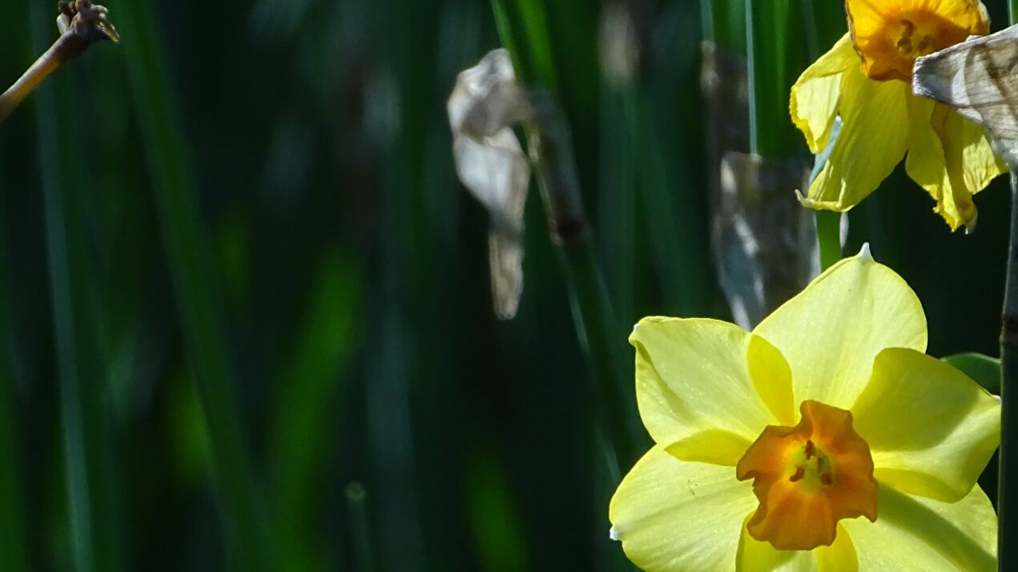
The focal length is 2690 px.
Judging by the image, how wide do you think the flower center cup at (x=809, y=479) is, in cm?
approx. 1.6 centimetres
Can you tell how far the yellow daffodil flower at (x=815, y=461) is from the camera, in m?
approx. 0.309 metres
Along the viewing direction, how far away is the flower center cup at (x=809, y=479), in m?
approx. 0.308 metres
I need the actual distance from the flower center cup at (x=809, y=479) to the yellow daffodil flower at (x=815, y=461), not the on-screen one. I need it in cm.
approx. 0.2 centimetres
